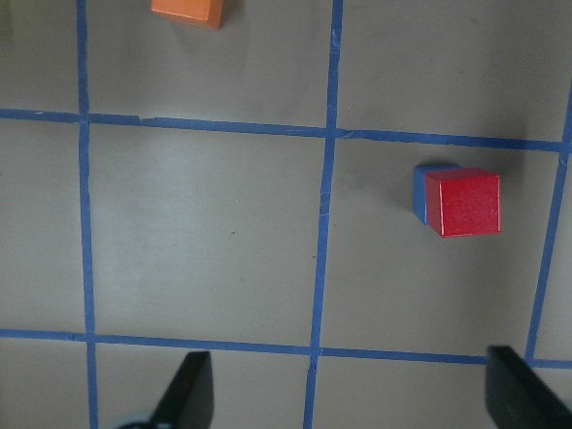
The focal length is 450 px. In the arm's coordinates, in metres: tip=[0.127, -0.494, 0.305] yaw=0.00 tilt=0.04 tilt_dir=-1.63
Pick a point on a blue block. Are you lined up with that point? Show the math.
Blue block: pixel (420, 206)
Going straight down, the gripper lands at: (326, 212)
Error right in the picture ~ 0.090 m
Error up in the picture ~ 0.010 m
Picture right, in the arm's axes = (cos(yaw), sin(yaw)) = (cos(0.00), sin(0.00)) = (1.000, 0.000)
Picture up, in the arm's axes = (-sin(yaw), cos(yaw)) = (0.000, 1.000)
Move = error right * picture right + error up * picture up = 0.090 * (1.000, 0.000) + 0.010 * (0.000, 1.000) = (0.090, 0.010) m
New position = tip + move = (0.127, -0.494) + (0.090, 0.010) = (0.217, -0.484) m
Length of the move = sqrt(0.090**2 + 0.010**2) = 0.091 m
Lined up (within 0.02 m)? 0.091 >= 0.02, so no
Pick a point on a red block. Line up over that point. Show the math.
Red block: pixel (462, 196)
Going straight down, the gripper lands at: (326, 212)
Error right in the picture ~ 0.110 m
Error up in the picture ~ 0.029 m
Picture right, in the arm's axes = (cos(yaw), sin(yaw)) = (cos(0.00), sin(0.00)) = (1.000, 0.000)
Picture up, in the arm's axes = (-sin(yaw), cos(yaw)) = (0.000, 1.000)
Move = error right * picture right + error up * picture up = 0.110 * (1.000, 0.000) + 0.029 * (0.000, 1.000) = (0.110, 0.029) m
New position = tip + move = (0.127, -0.494) + (0.110, 0.029) = (0.237, -0.465) m
Length of the move = sqrt(0.110**2 + 0.029**2) = 0.114 m
Lined up already (within 0.02 m)? 0.114 >= 0.02, so no
